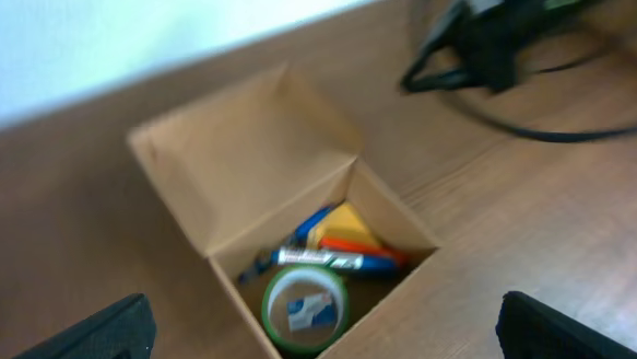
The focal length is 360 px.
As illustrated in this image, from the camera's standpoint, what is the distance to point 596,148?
0.58 meters

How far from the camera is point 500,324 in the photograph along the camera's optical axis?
0.308ft

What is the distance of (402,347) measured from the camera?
0.40 metres

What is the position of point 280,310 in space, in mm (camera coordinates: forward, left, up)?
(399, 43, -147)

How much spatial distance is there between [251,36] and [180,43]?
0.13 metres

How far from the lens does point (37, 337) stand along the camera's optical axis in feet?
1.24

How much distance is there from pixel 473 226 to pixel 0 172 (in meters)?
0.64

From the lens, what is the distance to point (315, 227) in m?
0.44

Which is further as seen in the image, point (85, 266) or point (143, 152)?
point (85, 266)

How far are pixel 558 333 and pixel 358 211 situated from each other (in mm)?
391

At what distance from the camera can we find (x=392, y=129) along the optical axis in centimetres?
56.3

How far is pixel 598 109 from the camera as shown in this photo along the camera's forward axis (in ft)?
2.06

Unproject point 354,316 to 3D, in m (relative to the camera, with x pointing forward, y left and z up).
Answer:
(0.405, -0.042, -0.158)

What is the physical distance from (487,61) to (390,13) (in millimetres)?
518

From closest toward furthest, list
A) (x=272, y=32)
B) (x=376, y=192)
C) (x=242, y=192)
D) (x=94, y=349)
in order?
(x=94, y=349)
(x=242, y=192)
(x=376, y=192)
(x=272, y=32)

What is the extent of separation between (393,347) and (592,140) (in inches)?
19.69

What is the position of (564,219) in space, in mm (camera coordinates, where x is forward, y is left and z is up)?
(499, -358, -58)

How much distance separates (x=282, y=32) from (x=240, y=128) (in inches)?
13.15

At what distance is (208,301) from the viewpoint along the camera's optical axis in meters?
0.41

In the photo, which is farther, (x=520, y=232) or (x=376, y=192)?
(x=520, y=232)

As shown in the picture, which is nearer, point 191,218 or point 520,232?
point 191,218

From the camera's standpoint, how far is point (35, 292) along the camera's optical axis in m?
0.40

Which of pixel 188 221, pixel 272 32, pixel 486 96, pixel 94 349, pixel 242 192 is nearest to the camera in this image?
pixel 94 349
